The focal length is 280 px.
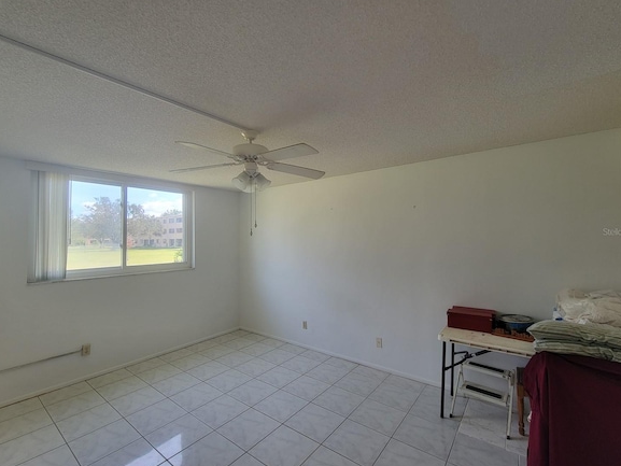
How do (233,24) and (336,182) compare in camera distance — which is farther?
(336,182)

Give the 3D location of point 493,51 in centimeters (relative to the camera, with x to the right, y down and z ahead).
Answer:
(83, -83, 129)

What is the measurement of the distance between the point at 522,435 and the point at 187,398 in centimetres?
292

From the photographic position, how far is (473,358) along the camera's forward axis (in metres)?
2.78

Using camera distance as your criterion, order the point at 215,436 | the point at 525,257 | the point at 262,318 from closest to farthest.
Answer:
the point at 215,436
the point at 525,257
the point at 262,318

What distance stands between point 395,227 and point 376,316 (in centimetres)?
111

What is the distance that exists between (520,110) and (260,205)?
3488 mm

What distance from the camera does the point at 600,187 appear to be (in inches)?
91.2

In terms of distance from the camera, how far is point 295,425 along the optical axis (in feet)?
7.72

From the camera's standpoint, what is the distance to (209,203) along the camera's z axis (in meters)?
4.42

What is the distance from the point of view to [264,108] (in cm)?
175

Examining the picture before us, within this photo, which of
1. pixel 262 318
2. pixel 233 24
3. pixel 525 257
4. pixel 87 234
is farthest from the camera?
pixel 262 318

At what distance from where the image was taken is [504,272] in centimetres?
268

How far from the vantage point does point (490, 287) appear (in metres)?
2.74

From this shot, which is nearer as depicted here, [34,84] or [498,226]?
[34,84]

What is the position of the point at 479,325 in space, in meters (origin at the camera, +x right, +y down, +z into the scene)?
(1.48, 0.81, 2.52)

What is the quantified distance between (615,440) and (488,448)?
950mm

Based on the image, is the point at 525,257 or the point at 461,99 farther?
the point at 525,257

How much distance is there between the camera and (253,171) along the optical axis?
204cm

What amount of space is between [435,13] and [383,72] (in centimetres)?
37

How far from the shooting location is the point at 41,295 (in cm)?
277

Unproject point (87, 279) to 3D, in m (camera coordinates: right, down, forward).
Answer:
(-2.57, 0.53, 3.08)

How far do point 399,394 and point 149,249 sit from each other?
141 inches
